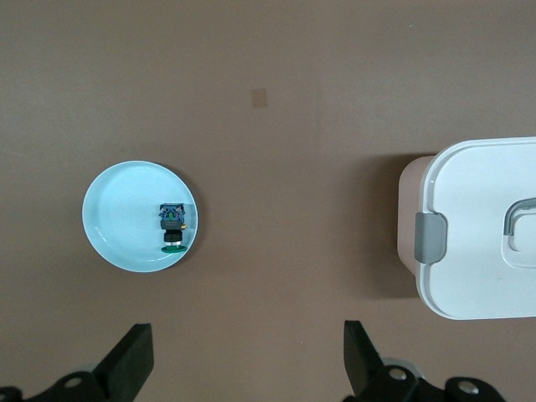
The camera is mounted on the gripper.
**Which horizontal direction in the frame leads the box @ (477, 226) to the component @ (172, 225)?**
left

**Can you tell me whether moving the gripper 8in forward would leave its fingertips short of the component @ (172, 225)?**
yes

